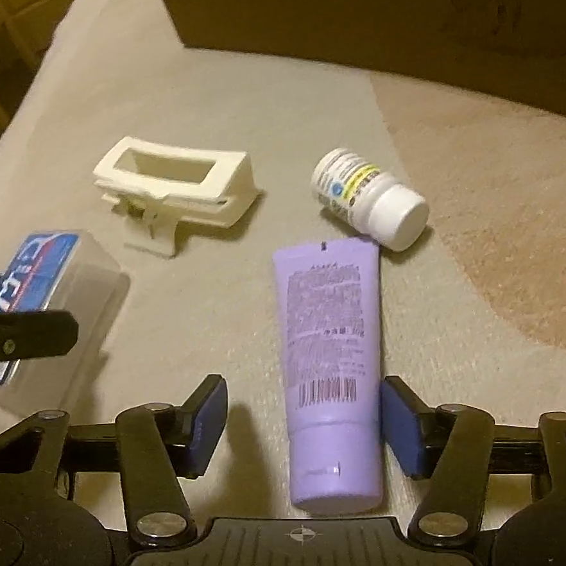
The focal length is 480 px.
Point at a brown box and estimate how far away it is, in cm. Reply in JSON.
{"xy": [554, 5], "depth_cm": 17.6}
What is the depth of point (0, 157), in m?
0.329
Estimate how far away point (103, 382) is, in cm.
19.5
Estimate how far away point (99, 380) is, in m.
0.195
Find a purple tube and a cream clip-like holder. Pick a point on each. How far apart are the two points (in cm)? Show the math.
Purple tube: pixel (329, 307), depth ≈ 15.5 cm
Cream clip-like holder: pixel (162, 185), depth ≈ 21.2 cm
Offset in the image plane ≈ 9.0 cm
Depth offset = 21.2 − 15.5 = 5.7 cm
Distance = √(offset in the image plane² + depth offset²) = √(9.0² + 5.7²) = 10.7 cm
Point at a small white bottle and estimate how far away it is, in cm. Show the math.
Position in the image: (365, 196)
Edges: (318, 163), (420, 234)
Apparent size = √((420 − 318)² + (234 − 163)²) = 124 px
Actual size ≈ 5.2 cm
Depth = focal length × actual size / apparent size = 480 × 5.2 / 124 = 20.1 cm
